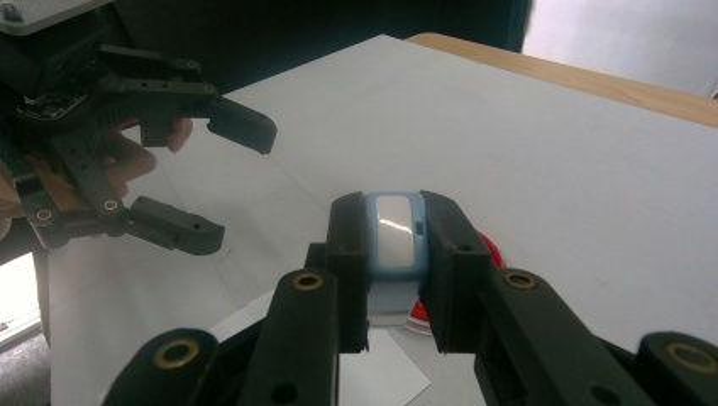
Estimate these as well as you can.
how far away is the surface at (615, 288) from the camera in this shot 8.3 inches
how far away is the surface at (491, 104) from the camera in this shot 15.2 inches
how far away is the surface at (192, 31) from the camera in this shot 39.5 inches
